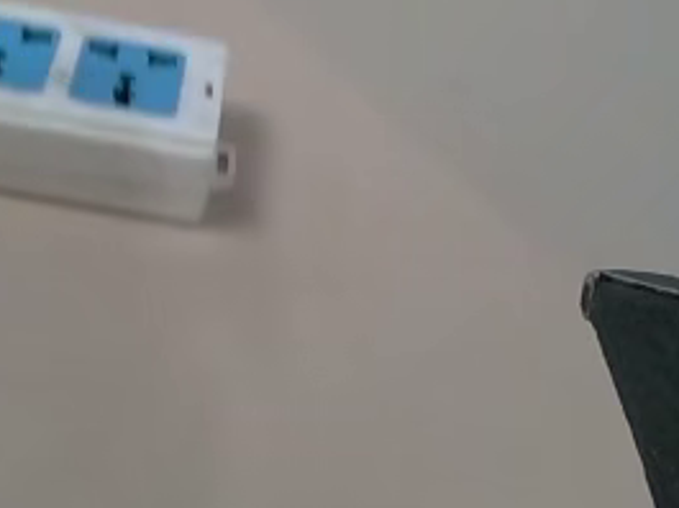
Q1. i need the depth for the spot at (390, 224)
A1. Around 35.6cm.

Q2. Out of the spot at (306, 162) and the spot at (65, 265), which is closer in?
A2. The spot at (65, 265).

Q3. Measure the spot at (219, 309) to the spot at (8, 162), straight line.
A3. Around 8.0cm.

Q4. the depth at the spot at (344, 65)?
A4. Around 40.7cm.

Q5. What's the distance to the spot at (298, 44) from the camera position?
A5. Around 40.8cm.

